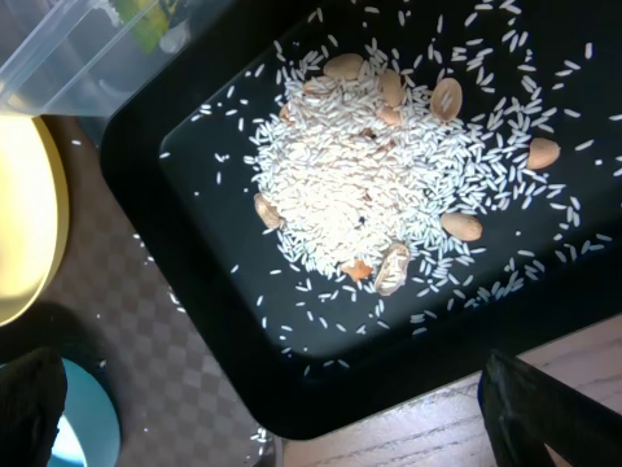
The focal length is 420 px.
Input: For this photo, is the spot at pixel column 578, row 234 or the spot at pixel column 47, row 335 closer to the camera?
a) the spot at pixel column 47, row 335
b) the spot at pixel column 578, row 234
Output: b) the spot at pixel column 578, row 234
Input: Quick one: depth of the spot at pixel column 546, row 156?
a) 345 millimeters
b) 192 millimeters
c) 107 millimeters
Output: b) 192 millimeters
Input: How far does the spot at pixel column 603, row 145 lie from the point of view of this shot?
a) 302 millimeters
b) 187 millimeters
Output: b) 187 millimeters
